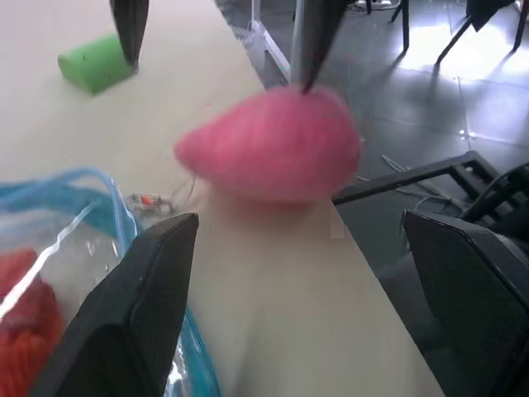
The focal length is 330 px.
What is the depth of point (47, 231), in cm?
18.7
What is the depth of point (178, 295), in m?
0.079
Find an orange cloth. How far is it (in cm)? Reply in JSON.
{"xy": [31, 328], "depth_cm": 13.8}
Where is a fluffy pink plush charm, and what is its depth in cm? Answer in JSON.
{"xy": [287, 145], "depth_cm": 13.6}
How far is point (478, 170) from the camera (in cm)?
112.0
